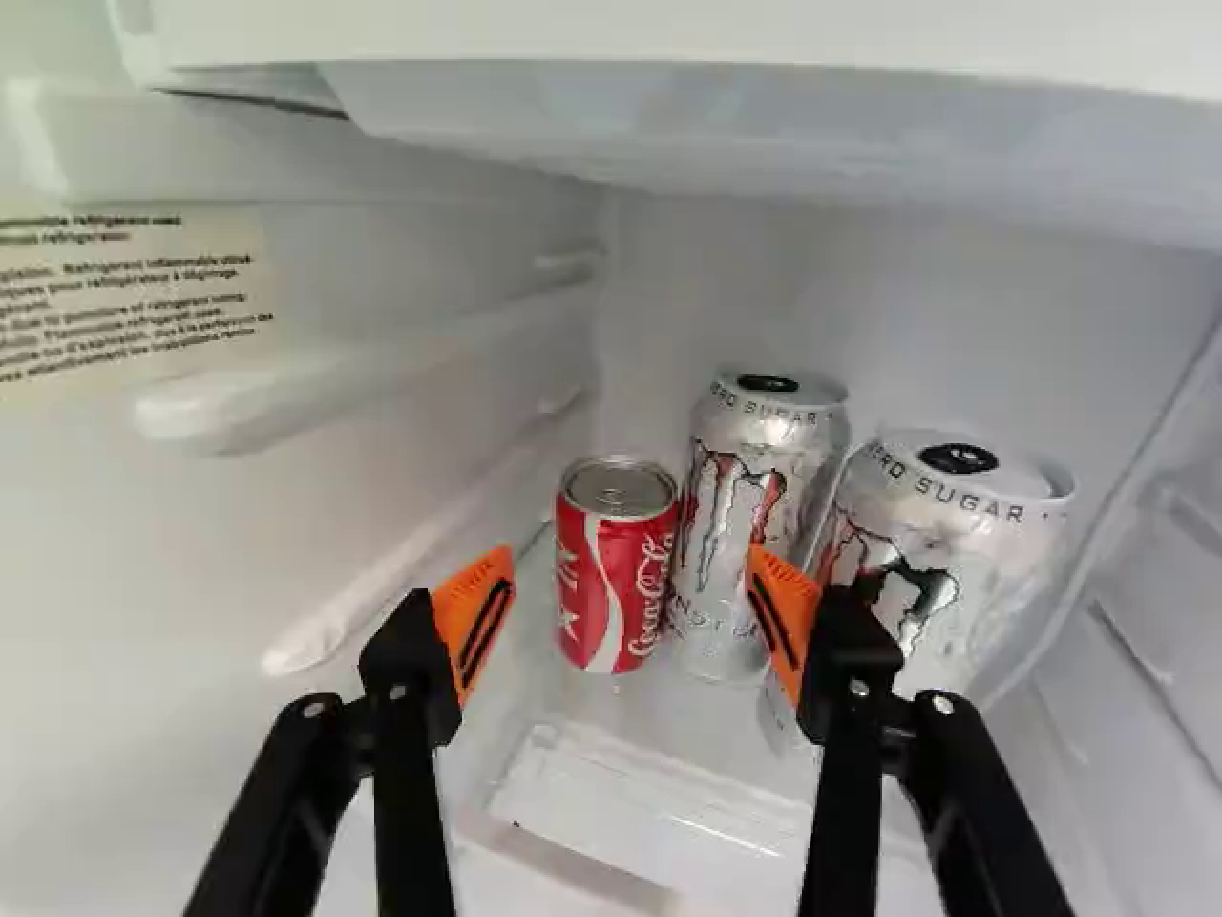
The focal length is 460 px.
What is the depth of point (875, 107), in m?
0.061
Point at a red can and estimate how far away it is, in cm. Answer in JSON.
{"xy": [615, 572], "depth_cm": 19.8}
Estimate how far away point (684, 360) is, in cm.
33.3
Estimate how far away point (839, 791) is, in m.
0.094
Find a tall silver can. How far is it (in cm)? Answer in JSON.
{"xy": [722, 556], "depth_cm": 18.5}
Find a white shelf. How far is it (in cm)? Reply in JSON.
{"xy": [726, 125], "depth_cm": 7.2}
